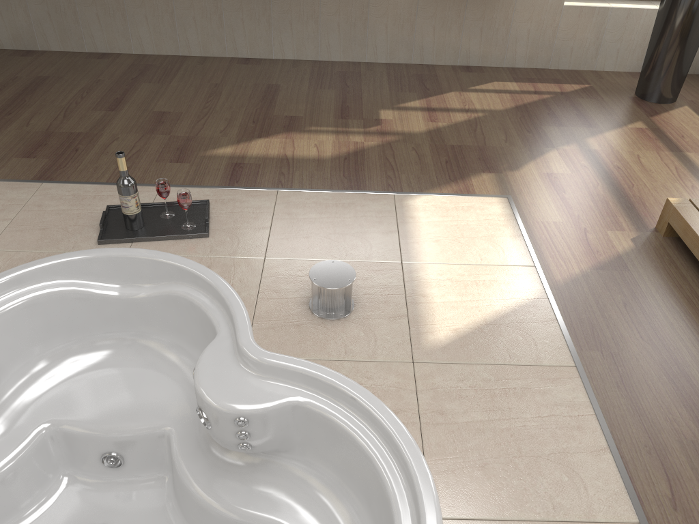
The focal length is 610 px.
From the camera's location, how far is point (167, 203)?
8.03ft

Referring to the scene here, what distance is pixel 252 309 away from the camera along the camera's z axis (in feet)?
6.48

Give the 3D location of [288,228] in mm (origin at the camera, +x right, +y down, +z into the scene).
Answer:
(-238, -129, 2361)

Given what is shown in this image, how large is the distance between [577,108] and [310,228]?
1972 mm

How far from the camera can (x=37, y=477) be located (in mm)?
2052

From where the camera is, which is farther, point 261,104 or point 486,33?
point 486,33

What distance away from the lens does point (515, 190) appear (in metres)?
2.67

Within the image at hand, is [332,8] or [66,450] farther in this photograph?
[332,8]

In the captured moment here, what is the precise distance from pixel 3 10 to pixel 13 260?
248 centimetres

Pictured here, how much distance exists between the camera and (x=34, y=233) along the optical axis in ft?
7.46

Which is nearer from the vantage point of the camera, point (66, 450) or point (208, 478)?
point (208, 478)

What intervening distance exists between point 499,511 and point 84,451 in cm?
144

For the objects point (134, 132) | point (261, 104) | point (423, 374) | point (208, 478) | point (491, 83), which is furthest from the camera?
point (491, 83)

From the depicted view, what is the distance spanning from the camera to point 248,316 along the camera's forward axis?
192 cm

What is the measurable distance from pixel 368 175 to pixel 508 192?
0.62 meters

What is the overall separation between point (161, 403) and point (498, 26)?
307 cm

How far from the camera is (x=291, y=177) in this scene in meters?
2.70

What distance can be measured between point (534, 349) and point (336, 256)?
771 mm

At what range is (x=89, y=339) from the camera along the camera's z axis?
2.28 m

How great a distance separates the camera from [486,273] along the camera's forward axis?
7.13 feet

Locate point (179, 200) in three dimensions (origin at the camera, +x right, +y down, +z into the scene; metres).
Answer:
(-0.63, -0.23, 2.24)

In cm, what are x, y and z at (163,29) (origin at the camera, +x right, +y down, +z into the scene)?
(-118, -148, 385)

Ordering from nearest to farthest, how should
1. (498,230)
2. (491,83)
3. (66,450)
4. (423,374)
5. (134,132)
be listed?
(423,374), (66,450), (498,230), (134,132), (491,83)
